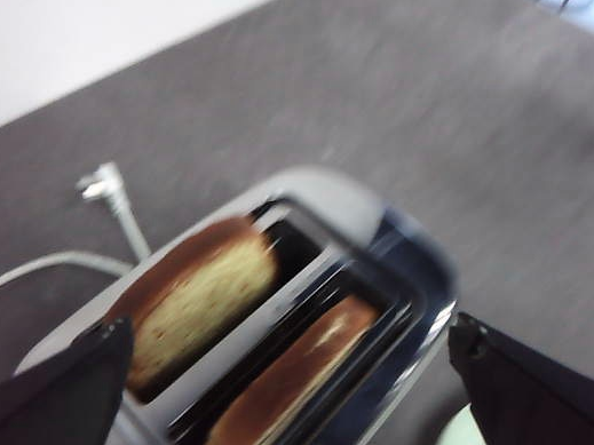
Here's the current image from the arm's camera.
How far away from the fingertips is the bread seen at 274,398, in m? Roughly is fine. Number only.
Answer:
0.13
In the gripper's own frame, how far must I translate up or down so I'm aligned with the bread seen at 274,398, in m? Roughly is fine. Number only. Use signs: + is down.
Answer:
0.10
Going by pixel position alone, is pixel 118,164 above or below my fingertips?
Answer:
above
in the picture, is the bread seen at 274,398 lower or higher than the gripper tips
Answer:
lower
